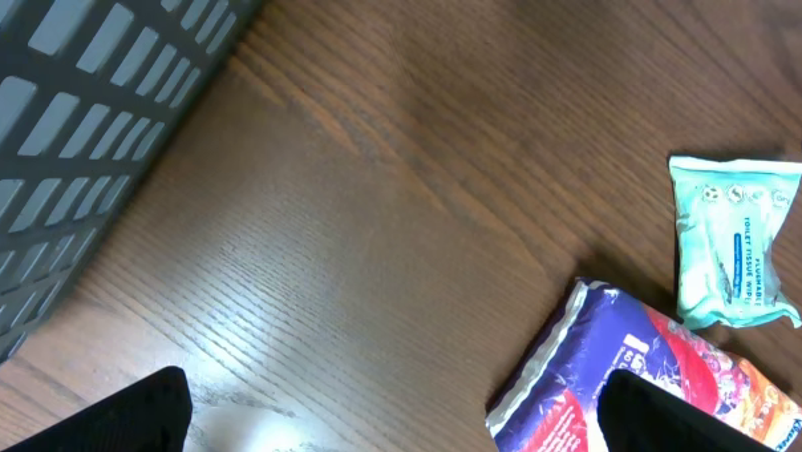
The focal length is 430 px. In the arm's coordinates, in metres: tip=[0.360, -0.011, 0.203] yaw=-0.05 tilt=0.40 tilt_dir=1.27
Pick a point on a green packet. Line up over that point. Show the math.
Green packet: pixel (736, 193)
Spot straight below the gripper: (359, 267)
Error right in the picture ≈ 0.256 m
Error up in the picture ≈ 0.055 m
Picture right, in the arm's axes = (cos(yaw), sin(yaw)) = (cos(-0.05), sin(-0.05)) = (0.999, -0.050)
Picture up, in the arm's axes = (-sin(yaw), cos(yaw)) = (0.050, 0.999)
Move = error right × picture right + error up × picture up = 0.256 × (0.999, -0.050) + 0.055 × (0.050, 0.999) = (0.258, 0.042) m
Goal = tip + move = (0.360, -0.011) + (0.258, 0.042) = (0.618, 0.031) m
Distance to move = √(0.258² + 0.042²) = 0.261 m
Lined up already (within 0.02 m)? 0.261 ≥ 0.02, so no
